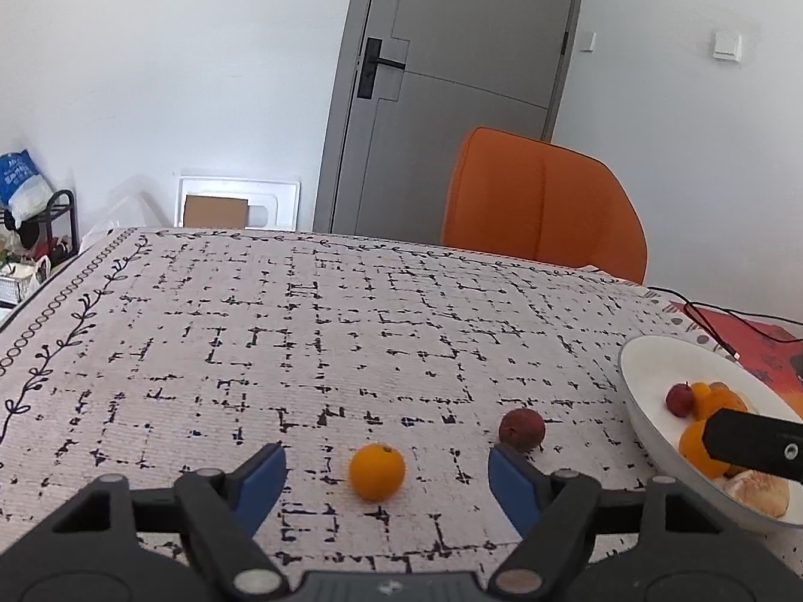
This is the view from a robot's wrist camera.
Given the plate seen at column 654, row 363 and the small orange fruit seen at column 378, row 468, return the one farther from the camera. Reply in plain English.
=> The plate, it's more distant.
Planning a pinch grasp: is the small orange fruit seen at column 378, row 468 narrower than the 0.063 metres finger gap? Return a boolean.
=> True
If I'm looking through this camera, how far away is the small dark red fruit seen at column 521, row 428? A rough figure will do. Reply in plain English.
=> Close to 0.22 metres.
